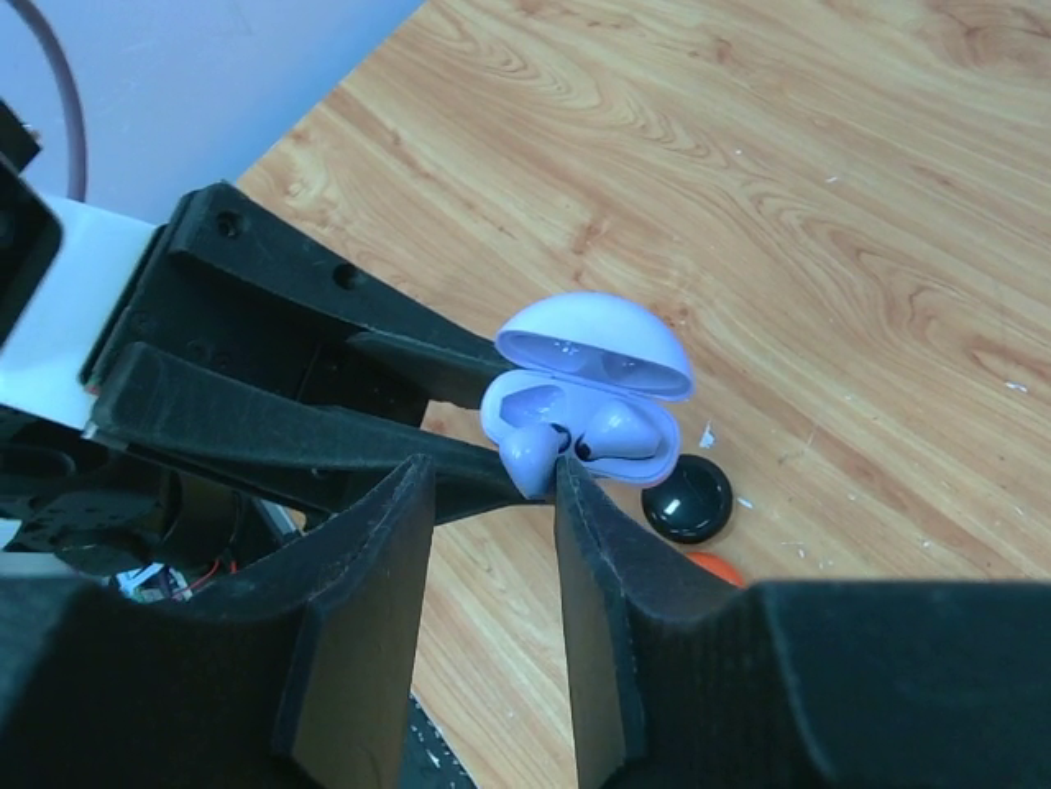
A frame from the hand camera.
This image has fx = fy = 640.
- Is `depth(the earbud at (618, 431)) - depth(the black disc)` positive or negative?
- Negative
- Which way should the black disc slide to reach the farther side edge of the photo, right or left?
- Left
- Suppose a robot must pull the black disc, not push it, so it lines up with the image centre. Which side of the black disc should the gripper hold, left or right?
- Left
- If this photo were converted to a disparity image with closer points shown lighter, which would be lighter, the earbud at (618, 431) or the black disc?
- The earbud
